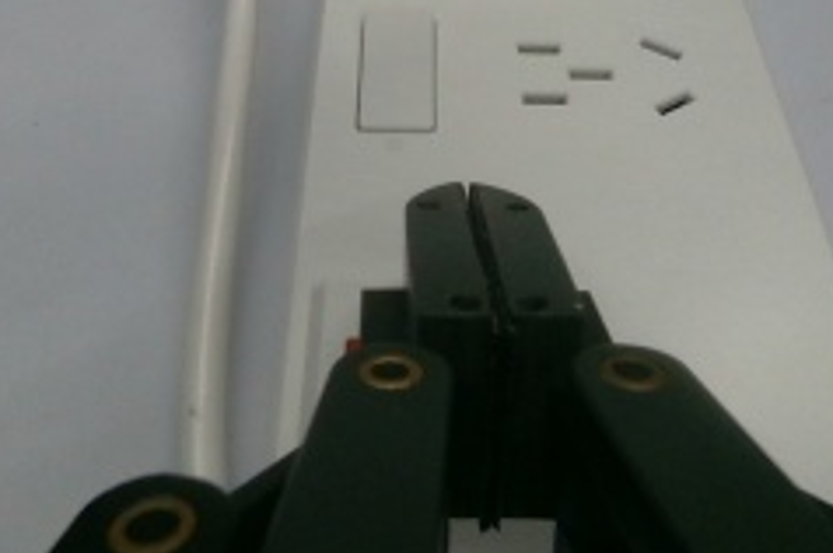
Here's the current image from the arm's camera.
**Question:** If the arm slides the power strip to the right in the image, does that move it away from or toward the switch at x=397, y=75?
**Answer:** Away from.

**Question:** To crop this photo so the power strip stays in but the switch is cut off, which side should I trim from, left or right?
**Answer:** Left.

